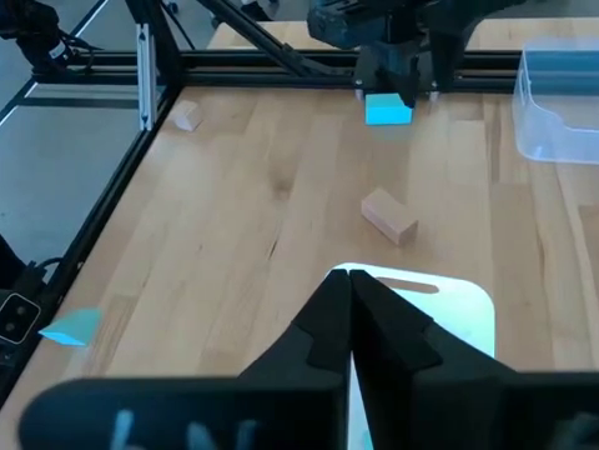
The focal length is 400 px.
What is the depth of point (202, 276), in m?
0.468
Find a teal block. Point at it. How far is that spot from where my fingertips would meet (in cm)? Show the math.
Where the fingertips would meet: pixel (352, 293), depth ≈ 10.9 cm
Teal block: pixel (71, 331), depth ≈ 44.0 cm
Forward = object depth - fingertip depth = 44.0 - 10.9 = 33.1 cm
Right of the fingertips ≈ -27.8 cm
Down from the fingertips ≈ 10.0 cm
Distance = √(forward² + right² + down²) = √(33.1² + (-27.8)² + 10.0²) = 44.4 cm
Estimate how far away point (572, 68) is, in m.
0.531
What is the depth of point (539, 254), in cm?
42.6
